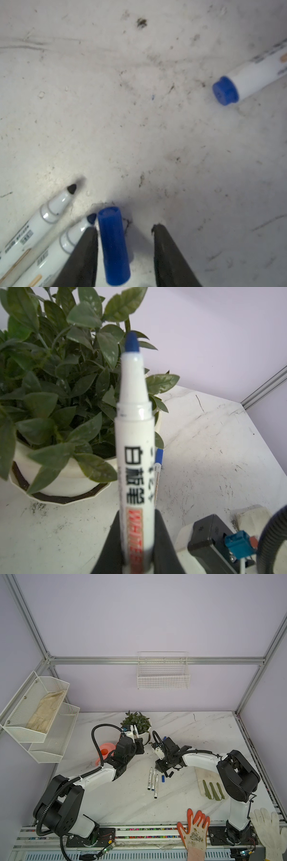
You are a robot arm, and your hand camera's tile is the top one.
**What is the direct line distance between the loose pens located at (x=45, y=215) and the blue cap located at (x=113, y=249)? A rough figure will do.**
about 4 cm

